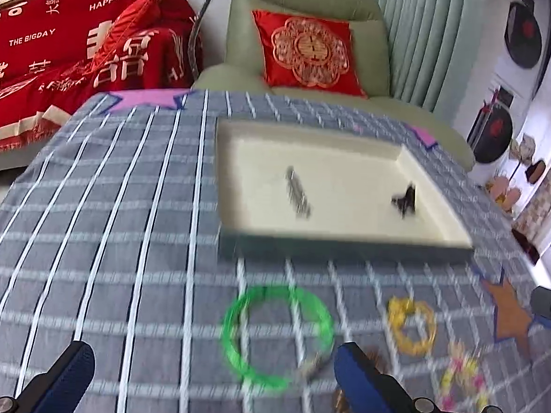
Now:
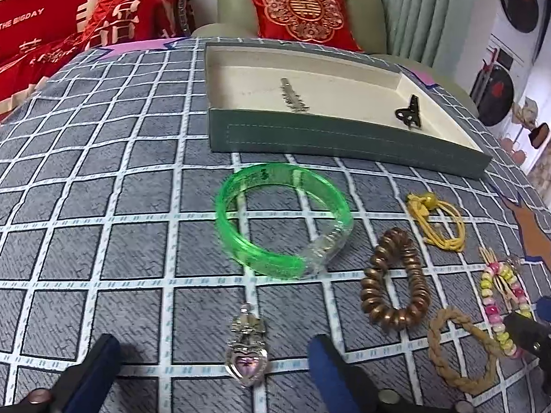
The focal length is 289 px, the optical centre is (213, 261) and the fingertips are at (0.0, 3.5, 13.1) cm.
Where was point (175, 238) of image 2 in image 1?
[188, 353]
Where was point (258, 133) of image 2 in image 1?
[261, 247]
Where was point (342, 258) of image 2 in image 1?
[322, 371]
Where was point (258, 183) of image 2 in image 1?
[258, 301]
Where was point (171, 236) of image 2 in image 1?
[185, 350]
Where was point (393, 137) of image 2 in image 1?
[384, 248]
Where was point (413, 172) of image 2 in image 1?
[399, 269]
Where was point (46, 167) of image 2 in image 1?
[66, 255]
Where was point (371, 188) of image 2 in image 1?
[356, 300]
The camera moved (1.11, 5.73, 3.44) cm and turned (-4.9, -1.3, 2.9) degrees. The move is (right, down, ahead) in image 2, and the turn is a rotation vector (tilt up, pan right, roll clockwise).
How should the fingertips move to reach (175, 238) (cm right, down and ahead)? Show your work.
Match in image 1: (188, 353)
Lens distortion: small
Corrected for the turn = (188, 353) rotated by (4.9, 1.3, -2.9) degrees = (199, 327)
Parallax in y = 327 - 238 = 89 px
Pixels from centre = 327 - 261 = 66 px
Depth = (focal length * move down - pixels from centre * move ahead) / parallax = (289 * 5.73 - 66 * 3.44) / 89 = (1655.97 - 227.04) / 89 = 1428.93 / 89 = 16.1 cm
Right of the camera = (x - centre x) * depth / focal length = (175 - 213) * 16.1 / 289 = -2.1 cm
Down from the camera = (y - centre y) * depth / focal length = (238 - 261) * 16.1 / 289 = -1.3 cm
Offset = (right, down, depth) - fingertips = (-2.1, -1.3, 16.1) - (0.0, 3.5, 13.1) = (-2.1, -4.8, 3.0) cm
Would closing now pinch that exact spot? no
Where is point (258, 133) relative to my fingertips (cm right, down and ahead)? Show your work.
Match in image 1: (261, 247)
Lens distortion: too large to triangulate
Estimated depth ≈ 18.2 cm
Right of the camera ≈ 3.1 cm
Down from the camera ≈ -8.7 cm
Offset = (right, down, depth) - fingertips = (3.1, -8.7, 18.2) - (0.0, 3.5, 13.1) = (3.1, -12.2, 5.1) cm
Would closing now pinch that exact spot? no
